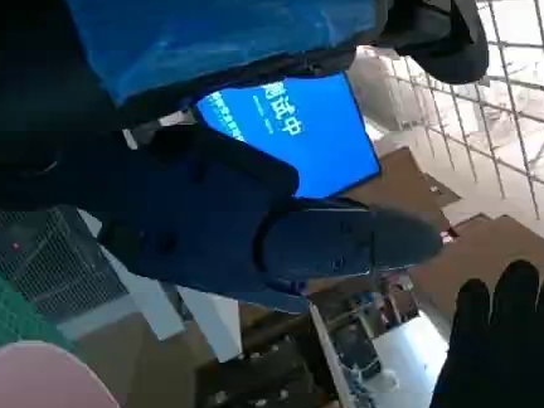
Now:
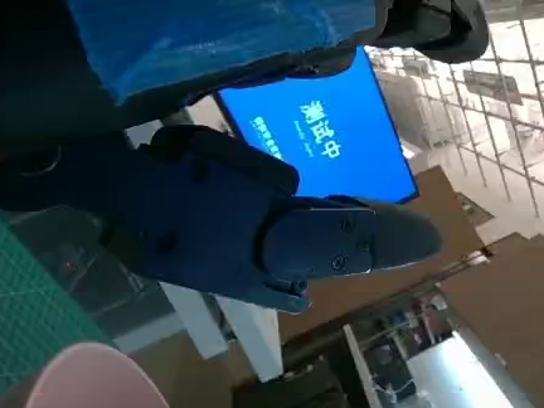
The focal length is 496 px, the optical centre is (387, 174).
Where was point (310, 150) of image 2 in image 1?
[270, 126]
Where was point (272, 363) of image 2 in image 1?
[231, 343]
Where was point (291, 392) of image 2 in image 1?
[256, 372]
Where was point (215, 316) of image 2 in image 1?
[172, 298]
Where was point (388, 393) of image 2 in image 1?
[354, 372]
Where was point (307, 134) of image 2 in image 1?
[267, 109]
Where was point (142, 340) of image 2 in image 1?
[96, 323]
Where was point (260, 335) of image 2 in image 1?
[217, 315]
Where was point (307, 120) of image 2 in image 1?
[267, 95]
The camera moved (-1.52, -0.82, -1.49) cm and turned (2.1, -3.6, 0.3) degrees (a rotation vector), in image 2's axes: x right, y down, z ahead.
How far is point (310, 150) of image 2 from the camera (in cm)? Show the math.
In image 1: (270, 126)
Lens distortion: small
With the camera's turn undone = (270, 126) rotated by (-2.1, 3.6, -0.3) degrees = (303, 145)
Shift in x = 303 - 310 = -7 px, too small to triangulate
Depth ≈ 108.7 cm
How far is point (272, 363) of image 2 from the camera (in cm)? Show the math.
In image 1: (231, 343)
Lens distortion: small
With the camera's turn undone = (231, 343) rotated by (-2.1, 3.6, -0.3) degrees = (264, 361)
Shift in x = 264 - 272 = -8 px, too small to triangulate
Depth ≈ 101.9 cm
